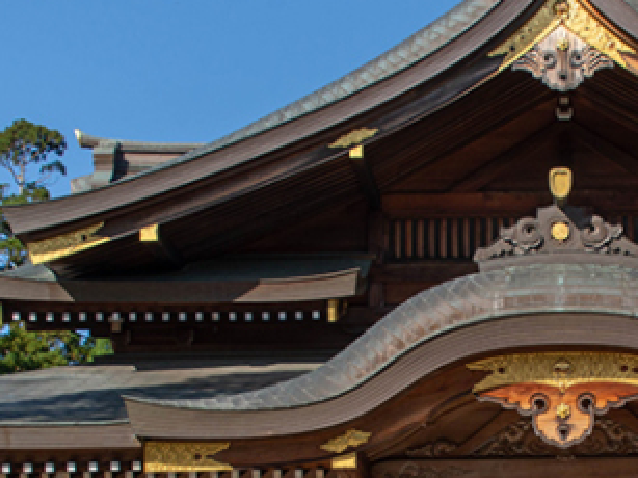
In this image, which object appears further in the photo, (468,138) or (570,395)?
(468,138)

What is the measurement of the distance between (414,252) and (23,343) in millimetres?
22059

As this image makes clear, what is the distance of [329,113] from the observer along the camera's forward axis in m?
15.7

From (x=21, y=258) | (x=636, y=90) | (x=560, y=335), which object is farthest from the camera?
(x=21, y=258)

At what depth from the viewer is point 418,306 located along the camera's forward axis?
13.2 metres

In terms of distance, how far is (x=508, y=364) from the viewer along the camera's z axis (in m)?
13.0

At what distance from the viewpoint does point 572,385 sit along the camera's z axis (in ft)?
42.5

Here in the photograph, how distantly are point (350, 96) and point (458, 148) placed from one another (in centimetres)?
152

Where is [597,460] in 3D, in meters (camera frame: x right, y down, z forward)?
(2.41, 1.92, 13.72)

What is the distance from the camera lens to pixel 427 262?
1655 centimetres

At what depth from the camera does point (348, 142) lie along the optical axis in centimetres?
1570

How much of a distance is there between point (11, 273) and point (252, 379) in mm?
2904

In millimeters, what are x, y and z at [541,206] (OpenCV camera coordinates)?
(2270, -340, 16327)

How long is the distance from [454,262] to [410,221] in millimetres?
656

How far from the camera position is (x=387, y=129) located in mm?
15621

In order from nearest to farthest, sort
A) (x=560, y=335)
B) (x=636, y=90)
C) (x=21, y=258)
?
(x=560, y=335), (x=636, y=90), (x=21, y=258)

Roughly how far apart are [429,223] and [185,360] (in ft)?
9.40

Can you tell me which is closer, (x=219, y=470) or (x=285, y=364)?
(x=219, y=470)

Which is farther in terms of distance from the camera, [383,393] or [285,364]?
[285,364]

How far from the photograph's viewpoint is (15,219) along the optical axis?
15942mm

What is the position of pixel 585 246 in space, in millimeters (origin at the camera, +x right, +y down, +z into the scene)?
(2366, 53, 14165)

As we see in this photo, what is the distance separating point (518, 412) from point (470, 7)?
5596mm

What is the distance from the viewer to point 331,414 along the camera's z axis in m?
13.1
